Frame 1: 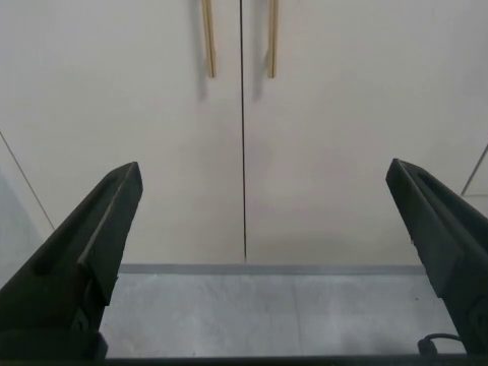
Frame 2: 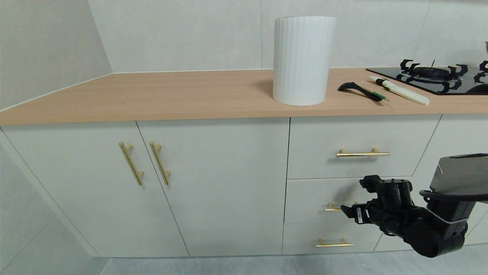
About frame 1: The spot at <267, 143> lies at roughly 53.2 centimeters from the camera.
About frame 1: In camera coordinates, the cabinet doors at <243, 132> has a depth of 51.9 centimeters.
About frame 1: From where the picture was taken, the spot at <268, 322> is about 76.2 centimeters away.
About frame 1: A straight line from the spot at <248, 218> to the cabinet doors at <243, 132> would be 19.4 centimeters long.
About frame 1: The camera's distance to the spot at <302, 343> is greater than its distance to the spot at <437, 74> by 26.9 centimeters.
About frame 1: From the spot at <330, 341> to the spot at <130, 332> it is 45.1 centimeters.
